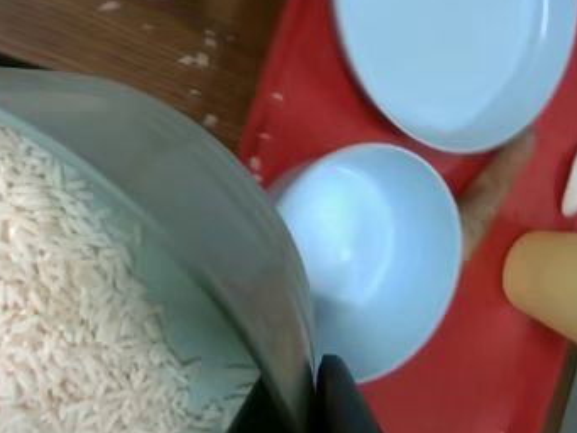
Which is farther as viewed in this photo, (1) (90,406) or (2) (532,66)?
(2) (532,66)

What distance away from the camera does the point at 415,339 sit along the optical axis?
0.292 m

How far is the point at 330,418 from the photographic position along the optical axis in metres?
0.071

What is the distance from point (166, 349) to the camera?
0.479 feet

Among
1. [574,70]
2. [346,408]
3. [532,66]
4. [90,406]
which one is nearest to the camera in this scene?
[346,408]

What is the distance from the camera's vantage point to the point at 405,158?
27.2 centimetres

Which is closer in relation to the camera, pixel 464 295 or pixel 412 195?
pixel 412 195

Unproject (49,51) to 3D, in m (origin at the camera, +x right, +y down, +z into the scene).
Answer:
(-0.100, -0.070, 0.231)

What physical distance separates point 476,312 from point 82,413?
0.294 meters

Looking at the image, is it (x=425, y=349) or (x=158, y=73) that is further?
(x=425, y=349)

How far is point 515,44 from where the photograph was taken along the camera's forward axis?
1.120 ft

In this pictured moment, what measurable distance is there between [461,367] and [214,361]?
0.926ft

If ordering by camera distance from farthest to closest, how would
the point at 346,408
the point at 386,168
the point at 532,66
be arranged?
1. the point at 532,66
2. the point at 386,168
3. the point at 346,408

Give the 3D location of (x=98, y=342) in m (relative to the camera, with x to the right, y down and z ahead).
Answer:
(-0.048, 0.032, 0.143)

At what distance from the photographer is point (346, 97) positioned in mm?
298

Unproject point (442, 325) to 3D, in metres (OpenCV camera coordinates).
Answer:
(0.102, 0.072, 0.363)

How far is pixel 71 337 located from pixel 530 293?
0.298 m

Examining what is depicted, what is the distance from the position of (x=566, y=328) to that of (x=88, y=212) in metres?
0.299

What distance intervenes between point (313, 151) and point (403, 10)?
9.5 centimetres

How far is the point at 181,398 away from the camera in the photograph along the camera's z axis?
0.146 metres

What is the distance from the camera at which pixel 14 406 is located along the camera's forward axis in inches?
5.55

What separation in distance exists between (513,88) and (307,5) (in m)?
0.153

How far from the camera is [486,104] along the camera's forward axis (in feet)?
1.110
